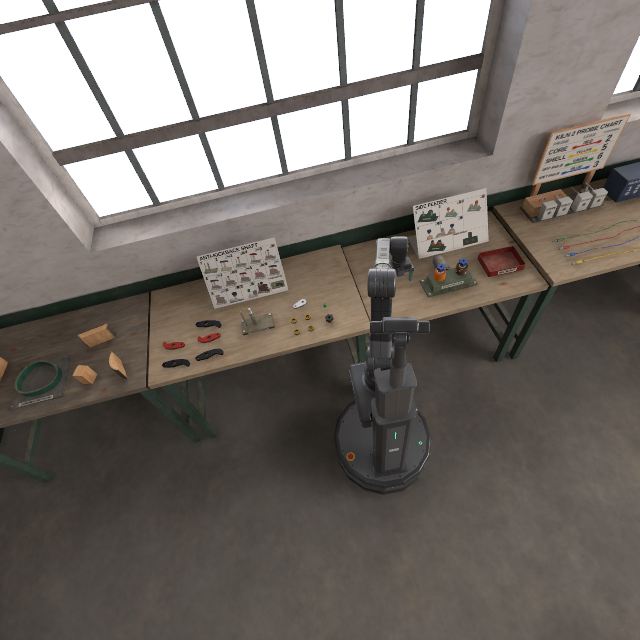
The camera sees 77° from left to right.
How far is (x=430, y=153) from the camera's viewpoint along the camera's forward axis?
2.249 meters

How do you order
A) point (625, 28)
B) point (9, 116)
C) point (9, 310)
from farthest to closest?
point (9, 310) → point (625, 28) → point (9, 116)

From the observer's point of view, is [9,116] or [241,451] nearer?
[9,116]

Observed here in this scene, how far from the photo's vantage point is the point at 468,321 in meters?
2.989

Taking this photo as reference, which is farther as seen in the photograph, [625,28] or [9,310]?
[9,310]

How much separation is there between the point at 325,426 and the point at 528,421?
1276mm

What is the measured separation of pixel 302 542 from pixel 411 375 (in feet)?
4.656

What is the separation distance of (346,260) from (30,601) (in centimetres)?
262.0

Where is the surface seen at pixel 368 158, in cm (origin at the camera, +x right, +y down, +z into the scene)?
(27.2, -90.5, 224.9)

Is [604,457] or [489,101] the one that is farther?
[604,457]

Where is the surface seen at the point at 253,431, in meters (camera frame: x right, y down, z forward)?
(-0.443, 0.743, 2.676)

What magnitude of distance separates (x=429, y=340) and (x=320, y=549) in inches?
60.90

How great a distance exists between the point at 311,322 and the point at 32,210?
1.393 m

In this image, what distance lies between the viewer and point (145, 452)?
267.5 cm

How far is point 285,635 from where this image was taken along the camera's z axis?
2.025m

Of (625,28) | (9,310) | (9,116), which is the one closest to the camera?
(9,116)

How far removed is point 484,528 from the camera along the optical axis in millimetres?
2199

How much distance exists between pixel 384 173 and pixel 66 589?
291.7 cm

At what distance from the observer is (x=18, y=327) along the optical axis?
2.306 metres

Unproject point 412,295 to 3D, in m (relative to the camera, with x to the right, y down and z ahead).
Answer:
(0.497, -0.132, 2.158)

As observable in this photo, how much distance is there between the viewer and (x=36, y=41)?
5.093 ft

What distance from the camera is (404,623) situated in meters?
1.999

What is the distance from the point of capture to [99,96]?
172.2 cm
